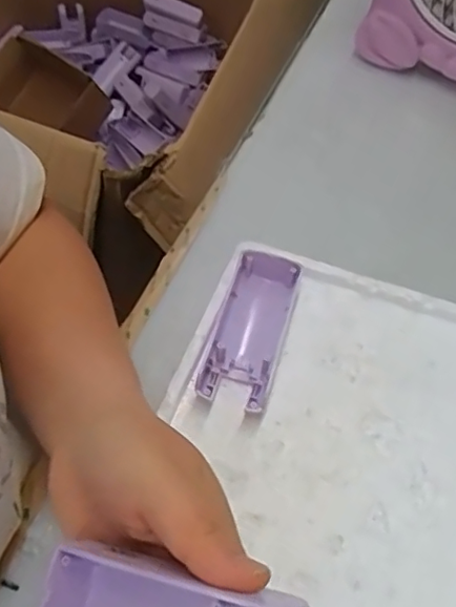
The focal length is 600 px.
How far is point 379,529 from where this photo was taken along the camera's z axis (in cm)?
32.8

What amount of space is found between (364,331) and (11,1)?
1017 mm

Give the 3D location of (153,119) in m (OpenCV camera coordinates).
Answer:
(-0.124, -0.310, 1.039)

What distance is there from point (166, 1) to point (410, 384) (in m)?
0.946

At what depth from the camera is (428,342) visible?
402 mm

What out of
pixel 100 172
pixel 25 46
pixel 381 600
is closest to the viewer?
pixel 381 600

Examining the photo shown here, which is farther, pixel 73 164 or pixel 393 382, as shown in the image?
pixel 73 164

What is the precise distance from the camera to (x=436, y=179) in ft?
1.748

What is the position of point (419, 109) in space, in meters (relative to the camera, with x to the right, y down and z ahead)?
(0.182, -0.183, 0.575)

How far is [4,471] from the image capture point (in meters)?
0.286

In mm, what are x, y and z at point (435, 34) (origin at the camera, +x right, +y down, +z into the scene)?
(193, -249, 567)

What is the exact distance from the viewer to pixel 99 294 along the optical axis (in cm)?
37.5

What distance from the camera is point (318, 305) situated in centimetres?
41.5

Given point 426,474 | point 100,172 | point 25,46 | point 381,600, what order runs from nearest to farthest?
point 381,600 → point 426,474 → point 100,172 → point 25,46

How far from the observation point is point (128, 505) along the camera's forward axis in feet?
0.754

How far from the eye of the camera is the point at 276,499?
13.28 inches

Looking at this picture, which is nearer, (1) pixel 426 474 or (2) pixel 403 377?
(1) pixel 426 474

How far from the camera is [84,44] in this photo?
3.772ft

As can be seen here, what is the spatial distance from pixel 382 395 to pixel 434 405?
33 millimetres

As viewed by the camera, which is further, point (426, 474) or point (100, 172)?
point (100, 172)

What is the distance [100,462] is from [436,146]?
0.442 metres

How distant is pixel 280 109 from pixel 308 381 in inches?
11.51

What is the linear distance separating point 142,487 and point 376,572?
0.161 metres
